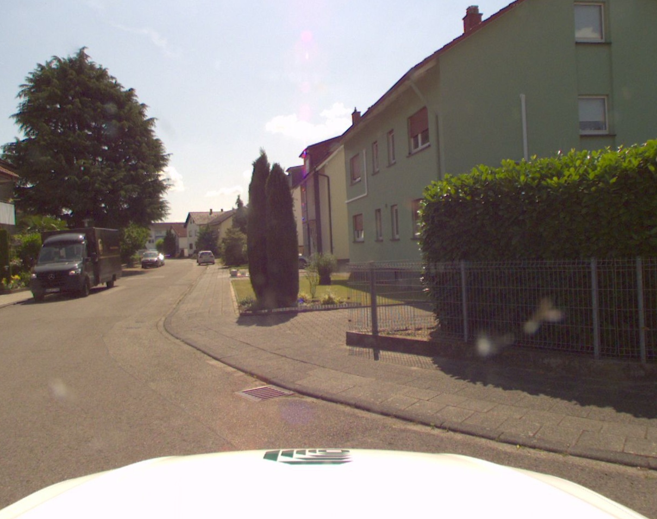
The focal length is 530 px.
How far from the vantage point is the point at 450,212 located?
7360mm

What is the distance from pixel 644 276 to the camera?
5.71m

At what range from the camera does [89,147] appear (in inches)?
1594

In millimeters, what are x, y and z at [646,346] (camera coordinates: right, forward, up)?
(3304, 5727, -894)

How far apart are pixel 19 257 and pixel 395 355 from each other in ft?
92.6

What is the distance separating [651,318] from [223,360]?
212 inches

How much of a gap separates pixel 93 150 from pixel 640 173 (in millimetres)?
42903

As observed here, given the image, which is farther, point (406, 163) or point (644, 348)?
point (406, 163)

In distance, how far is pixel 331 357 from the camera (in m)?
7.40

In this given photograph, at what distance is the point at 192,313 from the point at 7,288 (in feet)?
49.9

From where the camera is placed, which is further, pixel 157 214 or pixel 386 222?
pixel 157 214

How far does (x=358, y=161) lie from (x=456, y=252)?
17.7 meters

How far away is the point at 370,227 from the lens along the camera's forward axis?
75.0ft

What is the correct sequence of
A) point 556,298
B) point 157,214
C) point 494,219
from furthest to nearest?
point 157,214
point 494,219
point 556,298

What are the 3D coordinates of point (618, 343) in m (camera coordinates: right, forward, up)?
(3.17, 6.02, -0.91)

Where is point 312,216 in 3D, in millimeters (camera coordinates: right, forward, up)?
(-1241, 37775, 3100)

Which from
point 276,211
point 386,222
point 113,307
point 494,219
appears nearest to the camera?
point 494,219

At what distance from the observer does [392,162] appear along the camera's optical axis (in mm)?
19862

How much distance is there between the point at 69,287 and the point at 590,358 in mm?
18786

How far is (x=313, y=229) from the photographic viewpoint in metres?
38.4

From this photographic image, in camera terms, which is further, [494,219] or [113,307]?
[113,307]

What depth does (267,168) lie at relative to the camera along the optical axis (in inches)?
514

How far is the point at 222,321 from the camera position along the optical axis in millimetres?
11473
